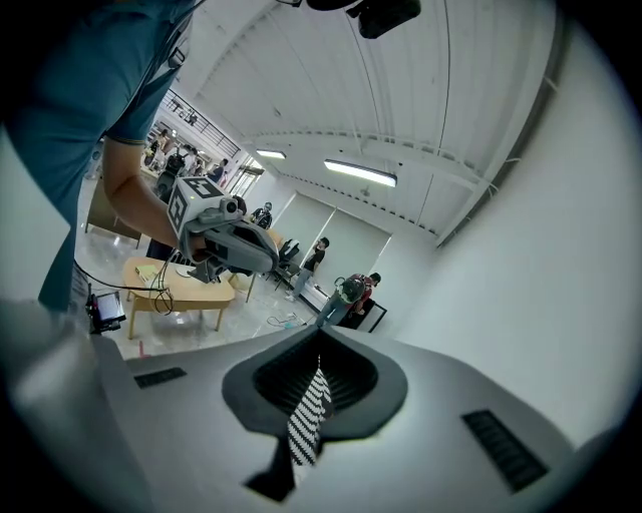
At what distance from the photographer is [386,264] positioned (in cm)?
309.5

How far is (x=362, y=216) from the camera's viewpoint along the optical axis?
3.565m

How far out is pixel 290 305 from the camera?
9.727 feet

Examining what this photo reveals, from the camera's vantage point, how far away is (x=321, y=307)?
3405 millimetres

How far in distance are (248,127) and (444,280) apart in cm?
505.6

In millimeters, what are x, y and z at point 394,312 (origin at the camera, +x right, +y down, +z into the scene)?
(1454, 1152, 2742)

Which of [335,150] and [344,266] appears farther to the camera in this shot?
[344,266]

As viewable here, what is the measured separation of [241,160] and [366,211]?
6893 millimetres

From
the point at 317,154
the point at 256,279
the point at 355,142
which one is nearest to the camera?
the point at 355,142

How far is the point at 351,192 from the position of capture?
351.4 cm

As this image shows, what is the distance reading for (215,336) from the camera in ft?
4.032

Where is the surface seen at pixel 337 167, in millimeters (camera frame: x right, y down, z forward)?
(243, -1333, 2137)

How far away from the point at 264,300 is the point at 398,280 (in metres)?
2.637

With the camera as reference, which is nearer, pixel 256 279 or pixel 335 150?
pixel 335 150

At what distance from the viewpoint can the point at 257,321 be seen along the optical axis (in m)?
1.889

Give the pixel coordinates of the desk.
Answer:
(170, 287)

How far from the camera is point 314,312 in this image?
3349mm

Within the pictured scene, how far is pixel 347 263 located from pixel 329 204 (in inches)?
66.67
